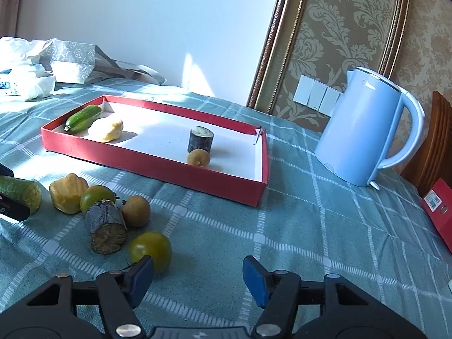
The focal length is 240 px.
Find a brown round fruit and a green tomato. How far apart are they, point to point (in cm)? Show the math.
Brown round fruit: at (136, 207), depth ≈ 21.5 cm
Green tomato: at (152, 243), depth ≈ 18.1 cm
Offset in the image plane ≈ 3.5 cm
Depth offset = 21.5 - 18.1 = 3.4 cm
Distance = √(offset in the image plane² + depth offset²) = √(3.5² + 3.4²) = 4.9 cm
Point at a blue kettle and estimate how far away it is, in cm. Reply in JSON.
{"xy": [356, 140], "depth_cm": 38.4}
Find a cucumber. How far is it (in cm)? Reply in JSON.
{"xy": [81, 119], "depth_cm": 32.9}
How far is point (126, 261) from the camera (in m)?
0.19
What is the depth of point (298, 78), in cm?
59.9
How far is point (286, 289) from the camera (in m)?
0.08
